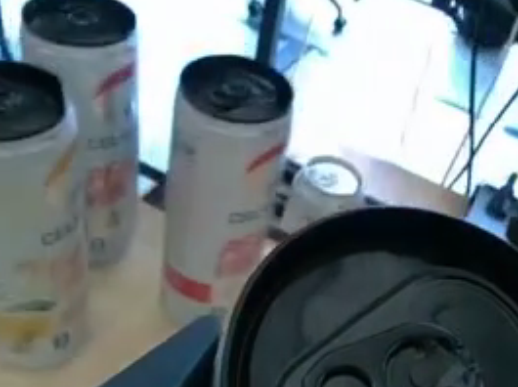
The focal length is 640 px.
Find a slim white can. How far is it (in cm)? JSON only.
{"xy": [235, 96], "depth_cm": 28.8}
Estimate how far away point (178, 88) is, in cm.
28.5
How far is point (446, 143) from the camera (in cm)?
242.2
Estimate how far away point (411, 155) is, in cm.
232.2
